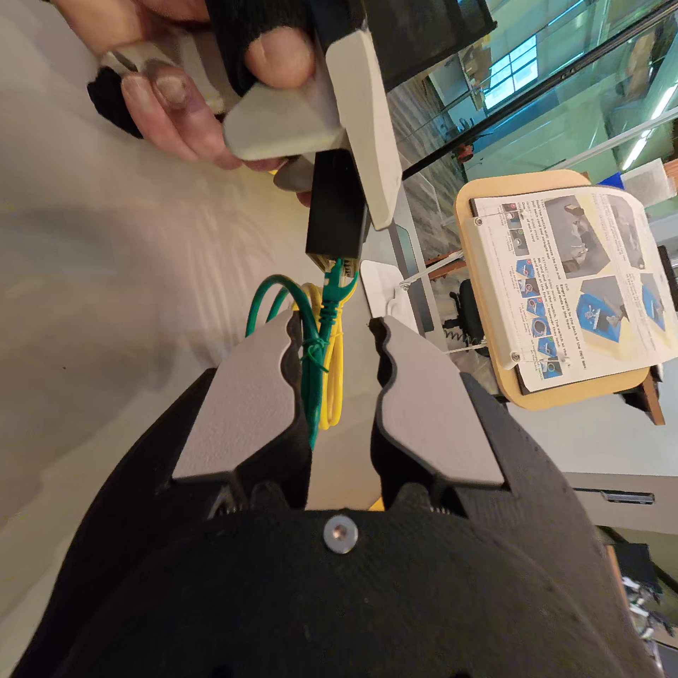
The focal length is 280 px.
The camera sees the point at (310,290) at a depth of 14.9cm.
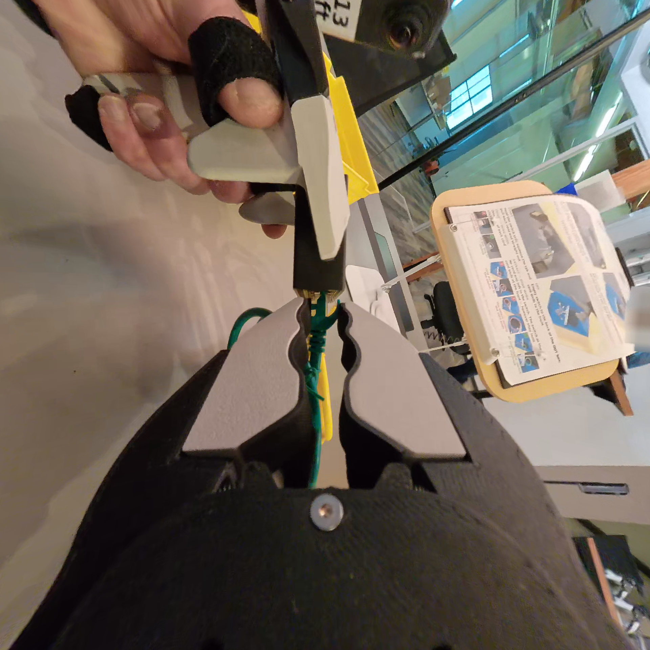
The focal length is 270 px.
The camera sees the point at (183,69) at a depth of 13.5cm.
